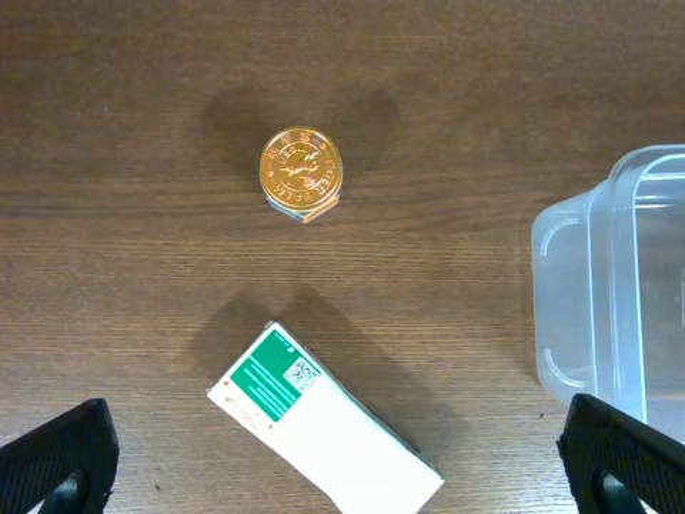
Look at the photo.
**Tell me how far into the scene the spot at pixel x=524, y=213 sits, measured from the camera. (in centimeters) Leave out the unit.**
27.4

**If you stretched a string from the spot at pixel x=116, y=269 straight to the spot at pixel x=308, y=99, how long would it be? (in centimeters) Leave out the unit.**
14.8

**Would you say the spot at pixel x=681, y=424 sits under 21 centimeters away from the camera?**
no

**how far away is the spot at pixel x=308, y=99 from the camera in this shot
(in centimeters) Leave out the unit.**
27.3

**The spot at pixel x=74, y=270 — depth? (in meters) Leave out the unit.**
0.262

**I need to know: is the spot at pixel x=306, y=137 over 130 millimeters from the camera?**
yes

